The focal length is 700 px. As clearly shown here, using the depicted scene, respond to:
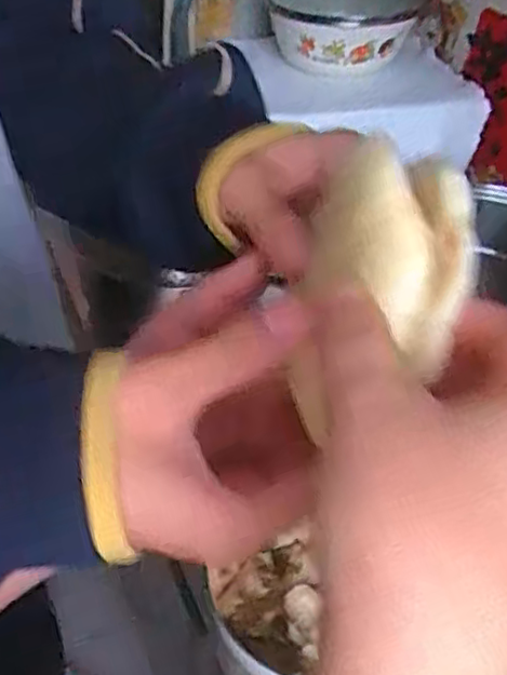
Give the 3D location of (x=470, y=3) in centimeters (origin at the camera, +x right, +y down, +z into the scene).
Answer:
(31.0, -47.7, 102.8)

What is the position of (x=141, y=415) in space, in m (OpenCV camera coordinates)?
(-0.037, 0.026, 0.227)

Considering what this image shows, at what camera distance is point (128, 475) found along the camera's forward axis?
0.224 m

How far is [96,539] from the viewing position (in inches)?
8.89

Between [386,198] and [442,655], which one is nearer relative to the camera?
[442,655]

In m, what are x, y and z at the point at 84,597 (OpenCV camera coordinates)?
(-0.300, 0.464, 1.218)

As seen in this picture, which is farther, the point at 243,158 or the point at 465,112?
the point at 465,112

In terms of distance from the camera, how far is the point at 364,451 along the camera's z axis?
0.499ft

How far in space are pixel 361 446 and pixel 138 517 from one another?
10.1 cm

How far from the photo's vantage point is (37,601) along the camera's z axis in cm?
120.5

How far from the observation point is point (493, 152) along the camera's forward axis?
3.384 ft

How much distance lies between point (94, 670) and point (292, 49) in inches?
40.82

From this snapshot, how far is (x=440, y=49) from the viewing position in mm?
1086

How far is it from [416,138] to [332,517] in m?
0.835

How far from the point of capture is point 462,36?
3.465 feet

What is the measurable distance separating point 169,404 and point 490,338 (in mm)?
102

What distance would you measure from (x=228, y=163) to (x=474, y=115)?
27.46 inches

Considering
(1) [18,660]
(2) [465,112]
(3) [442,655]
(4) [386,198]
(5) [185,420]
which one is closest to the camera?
(3) [442,655]

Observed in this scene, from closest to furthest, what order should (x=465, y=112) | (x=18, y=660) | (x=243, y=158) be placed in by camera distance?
1. (x=243, y=158)
2. (x=465, y=112)
3. (x=18, y=660)

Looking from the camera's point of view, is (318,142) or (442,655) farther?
(318,142)

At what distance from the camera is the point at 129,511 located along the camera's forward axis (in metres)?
0.224

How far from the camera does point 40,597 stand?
3.961 feet

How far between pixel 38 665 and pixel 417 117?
1055 millimetres
